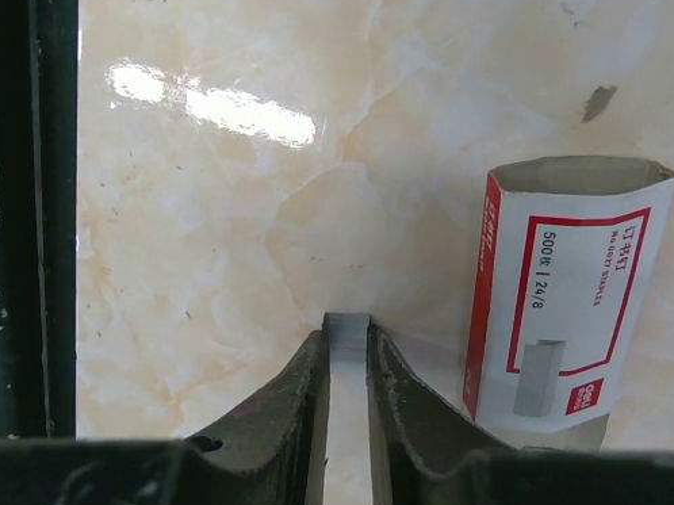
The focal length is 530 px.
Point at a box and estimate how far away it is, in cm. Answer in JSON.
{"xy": [571, 230], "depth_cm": 10.6}
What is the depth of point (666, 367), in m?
0.15
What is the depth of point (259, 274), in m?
0.14
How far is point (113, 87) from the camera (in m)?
0.12
